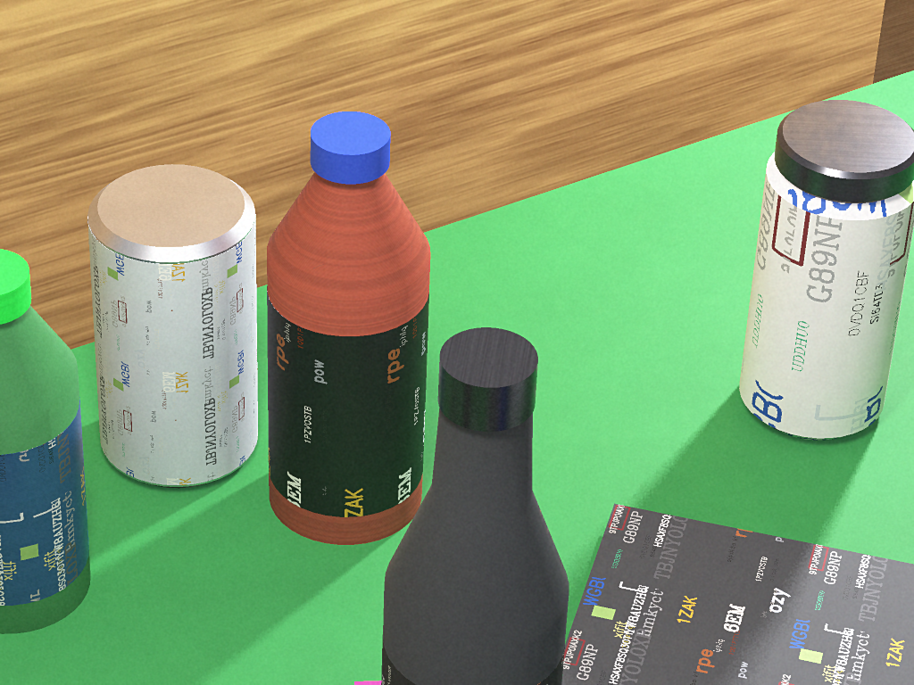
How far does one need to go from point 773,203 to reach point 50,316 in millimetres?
400

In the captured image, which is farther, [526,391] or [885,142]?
[885,142]

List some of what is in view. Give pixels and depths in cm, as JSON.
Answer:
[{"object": "jar", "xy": [829, 269], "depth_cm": 110.8}, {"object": "bottle", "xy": [347, 343], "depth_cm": 104.3}]

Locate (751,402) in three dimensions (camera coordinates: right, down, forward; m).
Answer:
(0.126, 0.026, 1.171)

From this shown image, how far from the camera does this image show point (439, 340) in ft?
3.989

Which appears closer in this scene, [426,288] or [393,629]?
[393,629]

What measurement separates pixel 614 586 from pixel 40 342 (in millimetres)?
247

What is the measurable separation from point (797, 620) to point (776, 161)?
0.187m

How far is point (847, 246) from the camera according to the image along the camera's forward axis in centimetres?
110.0

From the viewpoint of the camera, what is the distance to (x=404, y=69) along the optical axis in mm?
1376

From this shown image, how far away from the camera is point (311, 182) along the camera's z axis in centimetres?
103.4

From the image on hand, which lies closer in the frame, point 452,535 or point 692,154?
point 452,535

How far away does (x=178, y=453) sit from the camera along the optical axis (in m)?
1.113

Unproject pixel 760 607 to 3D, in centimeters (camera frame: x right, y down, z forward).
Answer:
(11.9, 10.4, 107.0)

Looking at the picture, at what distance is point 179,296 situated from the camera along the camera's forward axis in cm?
106.5

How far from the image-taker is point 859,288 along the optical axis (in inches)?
43.85

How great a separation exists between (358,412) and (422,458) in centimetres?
5.9

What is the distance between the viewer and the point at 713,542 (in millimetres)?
1099
